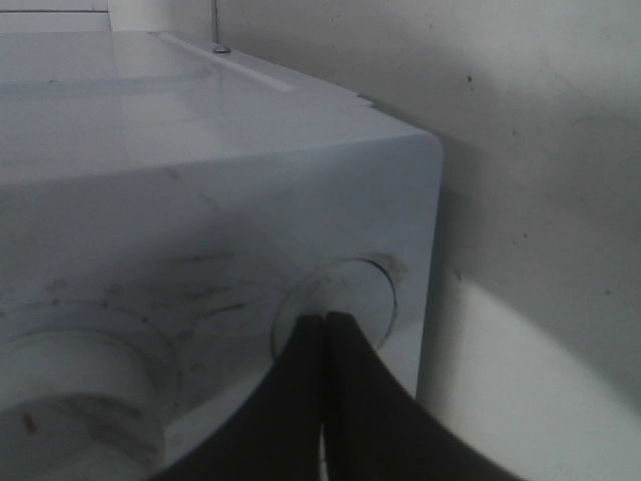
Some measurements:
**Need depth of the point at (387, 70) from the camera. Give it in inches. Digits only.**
6.6

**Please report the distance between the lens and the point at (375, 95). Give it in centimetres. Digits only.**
17.6

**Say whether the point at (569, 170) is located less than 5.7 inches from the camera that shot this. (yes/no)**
Yes

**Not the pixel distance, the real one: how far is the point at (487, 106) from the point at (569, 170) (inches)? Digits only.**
1.1

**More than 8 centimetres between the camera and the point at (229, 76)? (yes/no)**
Yes

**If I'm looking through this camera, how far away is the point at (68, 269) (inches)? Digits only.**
3.6

